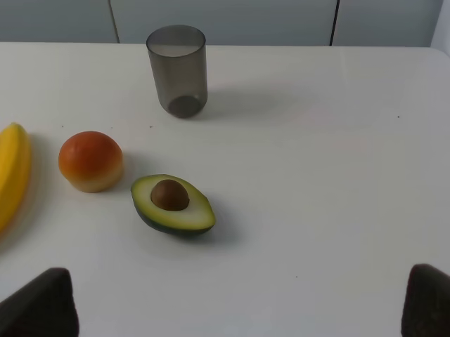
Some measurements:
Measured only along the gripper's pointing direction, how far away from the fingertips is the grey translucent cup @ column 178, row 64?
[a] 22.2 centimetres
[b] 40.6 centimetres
b
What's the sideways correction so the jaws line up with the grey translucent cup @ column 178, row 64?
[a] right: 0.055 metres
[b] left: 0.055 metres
b
